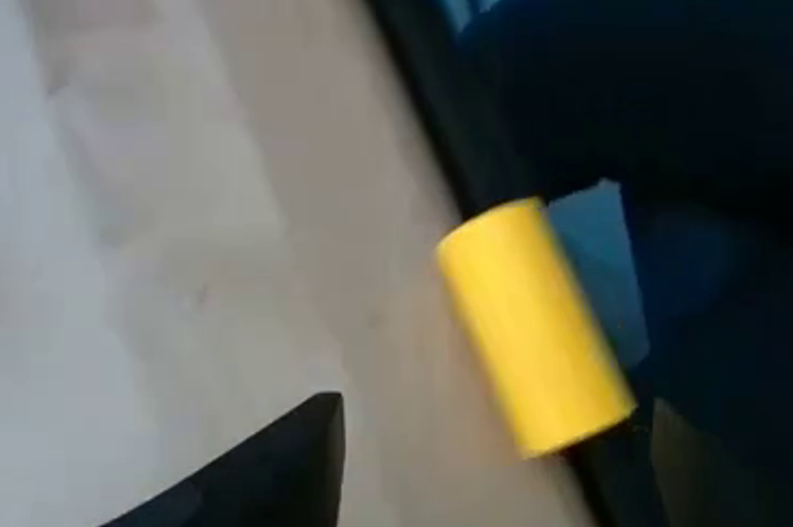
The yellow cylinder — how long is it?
6.2 cm.
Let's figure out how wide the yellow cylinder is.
3.1 cm.
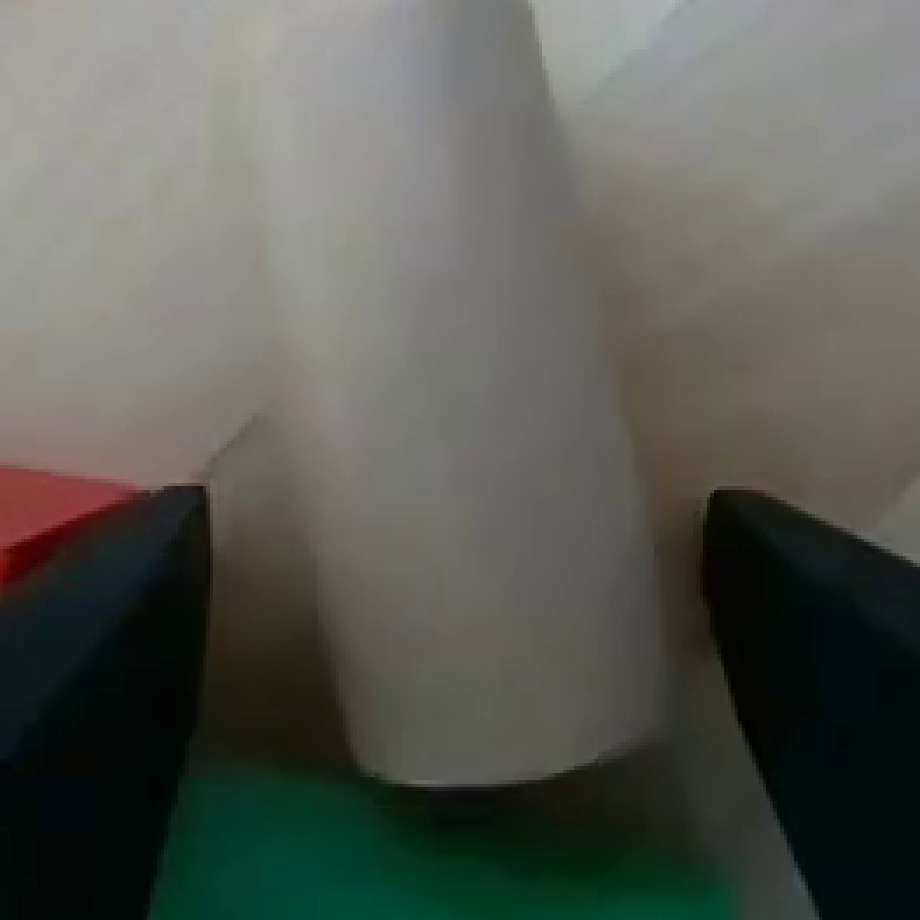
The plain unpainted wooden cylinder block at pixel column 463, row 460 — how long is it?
6.4 cm.
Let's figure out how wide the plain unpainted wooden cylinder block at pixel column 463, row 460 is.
3.0 cm.
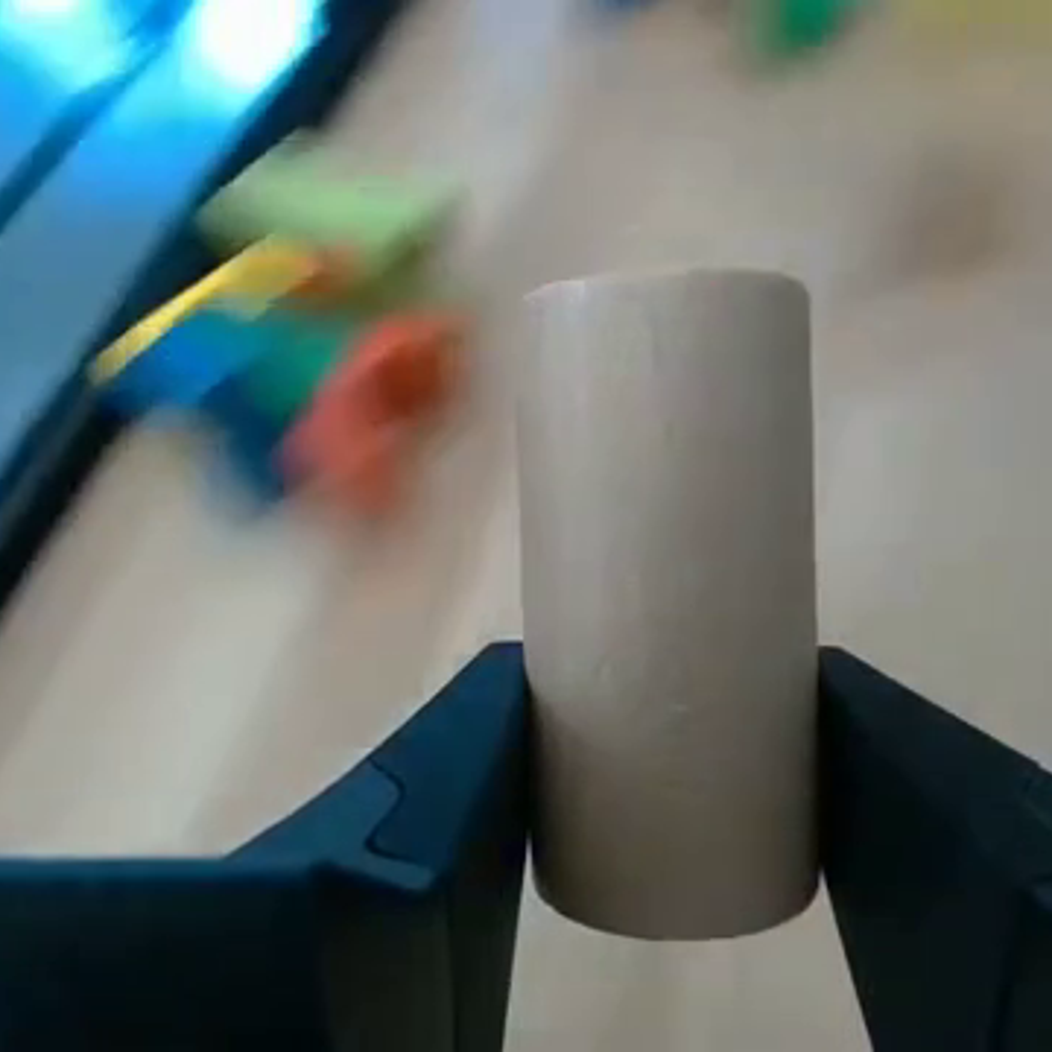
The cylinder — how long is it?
6.0 cm.
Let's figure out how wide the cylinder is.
2.8 cm.
